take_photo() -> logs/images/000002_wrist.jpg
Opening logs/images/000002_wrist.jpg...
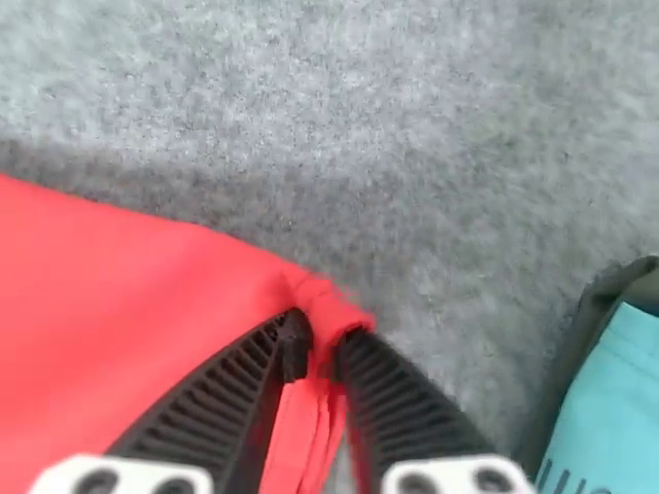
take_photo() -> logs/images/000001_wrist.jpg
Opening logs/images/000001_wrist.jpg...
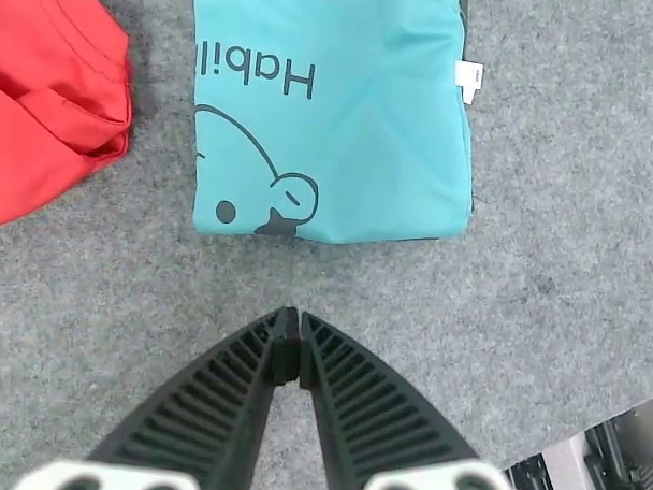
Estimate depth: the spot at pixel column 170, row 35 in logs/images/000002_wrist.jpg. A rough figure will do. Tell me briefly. It's 17 cm away.
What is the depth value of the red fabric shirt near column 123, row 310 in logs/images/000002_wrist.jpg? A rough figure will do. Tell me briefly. Close to 16 cm.
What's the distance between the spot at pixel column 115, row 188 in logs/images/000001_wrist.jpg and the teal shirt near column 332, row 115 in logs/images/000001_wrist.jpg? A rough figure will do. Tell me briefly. It comes to 12 cm.
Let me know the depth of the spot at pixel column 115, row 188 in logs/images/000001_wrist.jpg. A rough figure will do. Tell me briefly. The depth is 26 cm.
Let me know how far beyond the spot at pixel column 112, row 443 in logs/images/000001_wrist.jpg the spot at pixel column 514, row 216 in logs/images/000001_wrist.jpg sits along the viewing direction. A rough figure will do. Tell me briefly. Roughly 24 cm.
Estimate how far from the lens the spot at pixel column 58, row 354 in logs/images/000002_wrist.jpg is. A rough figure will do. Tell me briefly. About 16 cm.
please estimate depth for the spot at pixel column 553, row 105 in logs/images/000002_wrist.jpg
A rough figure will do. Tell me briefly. Its depth is about 18 cm.
